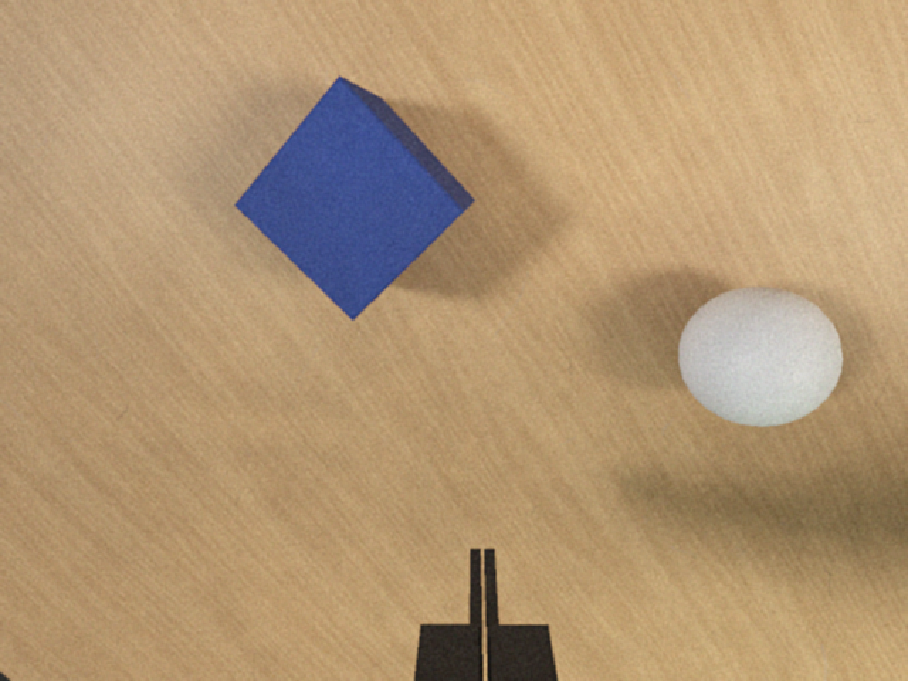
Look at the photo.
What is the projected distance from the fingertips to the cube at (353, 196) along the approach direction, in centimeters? approximately 1.7 cm
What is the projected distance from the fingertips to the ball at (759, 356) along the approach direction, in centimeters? approximately 1.4 cm
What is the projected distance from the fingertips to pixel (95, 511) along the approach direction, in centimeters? approximately 7.4 cm
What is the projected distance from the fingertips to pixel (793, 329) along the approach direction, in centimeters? approximately 1.6 cm
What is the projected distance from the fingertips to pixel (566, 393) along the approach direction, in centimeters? approximately 5.8 cm
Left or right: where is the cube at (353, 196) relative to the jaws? left
